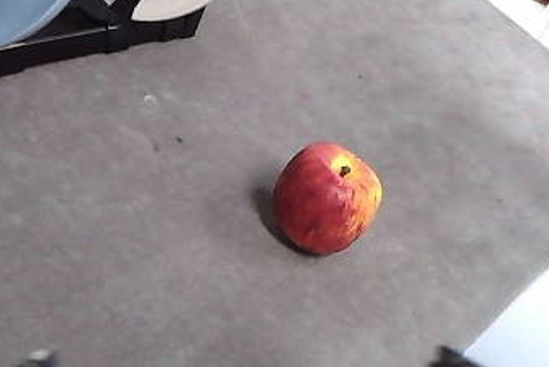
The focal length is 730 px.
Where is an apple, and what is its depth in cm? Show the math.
Pixel: (325, 191)
Edge pixels: (292, 242), (356, 157)
Span in pixels = sqrt((356 - 292)^2 + (242 - 157)^2) = 106 px
True span ≈ 7.4 cm
Distance = focal length * true span / span in pixels = 730 * 7.4 / 106 = 51.0 cm
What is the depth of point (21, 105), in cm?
51.1
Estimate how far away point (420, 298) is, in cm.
54.3
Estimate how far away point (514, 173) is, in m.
0.71
